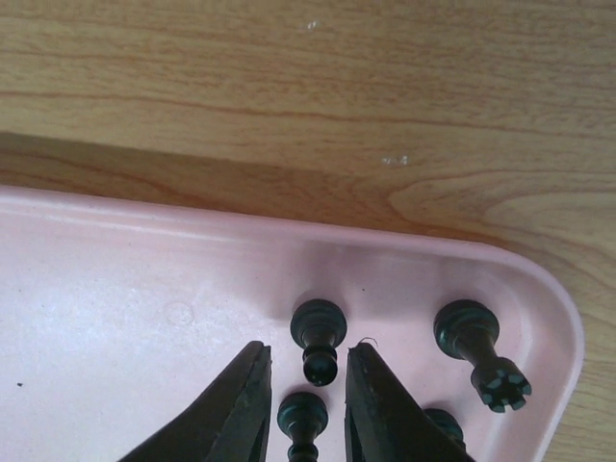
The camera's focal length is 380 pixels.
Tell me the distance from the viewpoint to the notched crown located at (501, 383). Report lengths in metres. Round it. 0.08 m
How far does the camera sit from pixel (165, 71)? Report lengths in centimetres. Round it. 9 cm
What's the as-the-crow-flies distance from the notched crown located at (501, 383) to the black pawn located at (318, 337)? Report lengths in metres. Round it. 0.04 m
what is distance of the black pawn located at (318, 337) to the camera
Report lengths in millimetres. 97 mm
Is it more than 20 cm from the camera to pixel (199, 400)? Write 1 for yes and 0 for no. 0
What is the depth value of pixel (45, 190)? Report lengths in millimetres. 90 mm
